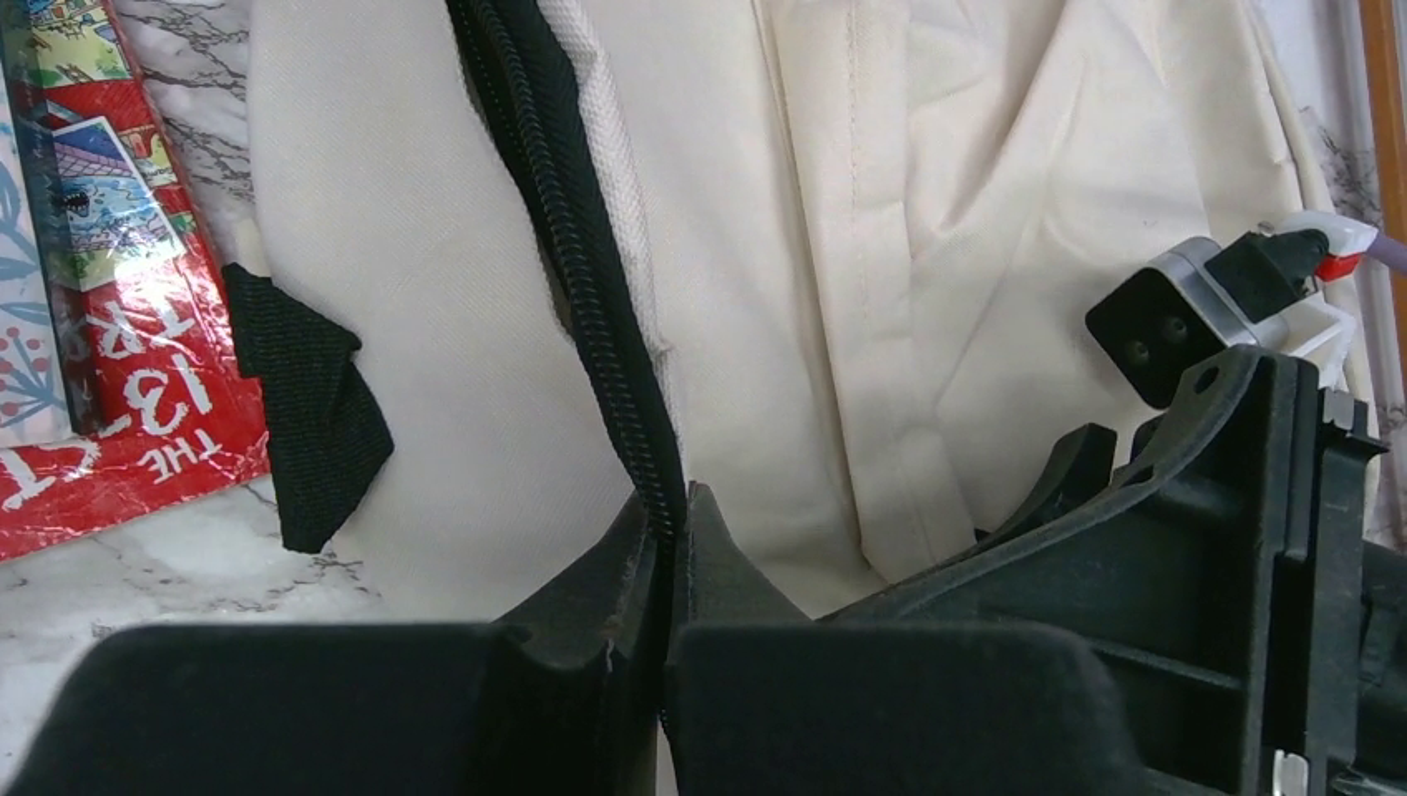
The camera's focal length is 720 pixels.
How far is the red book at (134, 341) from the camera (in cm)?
19.3
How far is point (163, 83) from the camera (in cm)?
20.2
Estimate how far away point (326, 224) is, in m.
0.210
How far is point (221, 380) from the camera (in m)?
0.199
